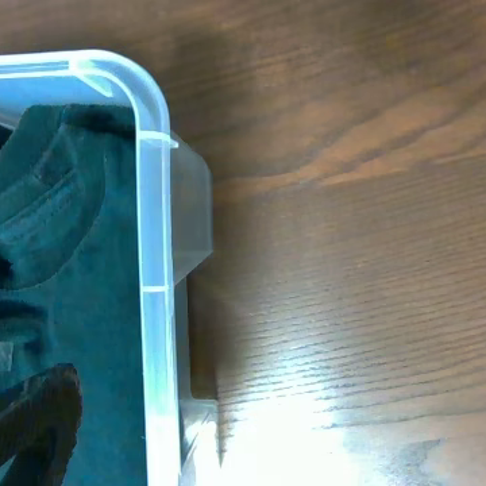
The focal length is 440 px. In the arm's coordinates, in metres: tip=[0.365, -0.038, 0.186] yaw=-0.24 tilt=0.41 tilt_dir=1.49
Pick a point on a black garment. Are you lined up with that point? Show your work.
Black garment: at (19, 196)
Going straight down, the gripper lands at: (318, 285)
Gap right in the image: about -0.124 m
Gap up in the image: about 0.051 m
Image right, in the arm's axes = (cos(yaw), sin(yaw)) = (cos(-0.24), sin(-0.24)) = (0.971, -0.238)
Image up, in the arm's axes = (-sin(yaw), cos(yaw)) = (0.238, 0.971)
Move = gap right * image right + gap up * image up = -0.124 * (0.971, -0.238) + 0.051 * (0.238, 0.971) = (-0.108, 0.079) m
Target = tip + move = (0.365, -0.038) + (-0.108, 0.079) = (0.257, 0.041) m
Length of the move = sqrt((-0.108)^2 + 0.079^2) = 0.134 m
Lined up (within 0.02 m)? 0.134 >= 0.02, so no
